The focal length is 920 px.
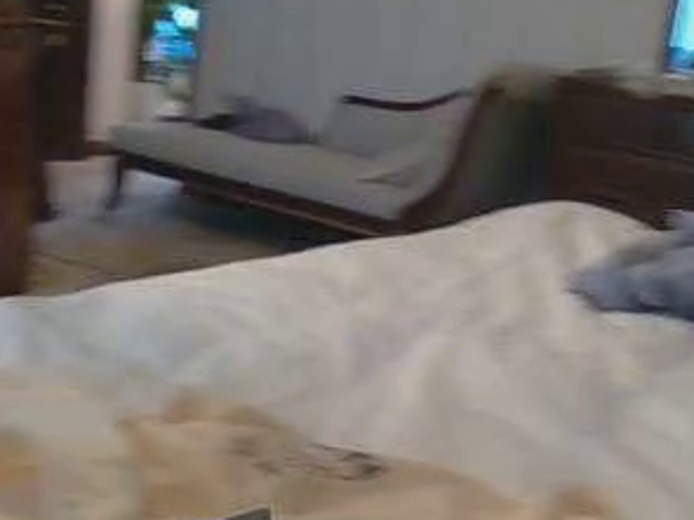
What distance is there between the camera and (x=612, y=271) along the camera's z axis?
1069mm

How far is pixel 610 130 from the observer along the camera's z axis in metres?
3.133

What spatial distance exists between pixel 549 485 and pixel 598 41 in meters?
3.302

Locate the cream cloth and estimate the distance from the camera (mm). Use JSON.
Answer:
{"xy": [59, 478], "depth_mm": 388}

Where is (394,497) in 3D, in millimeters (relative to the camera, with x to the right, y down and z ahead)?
(23, 115, 439)

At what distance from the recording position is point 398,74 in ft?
13.570

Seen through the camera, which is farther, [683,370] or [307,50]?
[307,50]

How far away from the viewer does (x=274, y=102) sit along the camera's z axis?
14.885ft

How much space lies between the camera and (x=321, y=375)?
75.1 cm

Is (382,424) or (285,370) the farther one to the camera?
(285,370)

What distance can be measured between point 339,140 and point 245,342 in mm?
3514

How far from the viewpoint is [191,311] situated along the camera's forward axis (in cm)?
82.9

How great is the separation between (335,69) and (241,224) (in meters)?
0.832

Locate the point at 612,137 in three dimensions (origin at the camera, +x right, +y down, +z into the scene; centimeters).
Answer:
(91.8, -42.2, 313.6)

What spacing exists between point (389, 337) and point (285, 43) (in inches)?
149.38

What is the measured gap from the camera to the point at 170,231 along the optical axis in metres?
3.952

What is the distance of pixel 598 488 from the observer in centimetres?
59.7

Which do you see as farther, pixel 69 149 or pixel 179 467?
pixel 69 149
